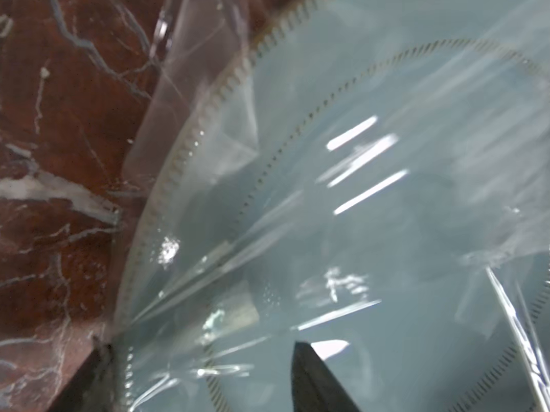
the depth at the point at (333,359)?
0.155 metres.
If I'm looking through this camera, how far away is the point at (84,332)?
0.104 metres.
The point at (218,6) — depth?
0.090 metres.
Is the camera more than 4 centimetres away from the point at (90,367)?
Yes.
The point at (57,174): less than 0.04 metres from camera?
No.
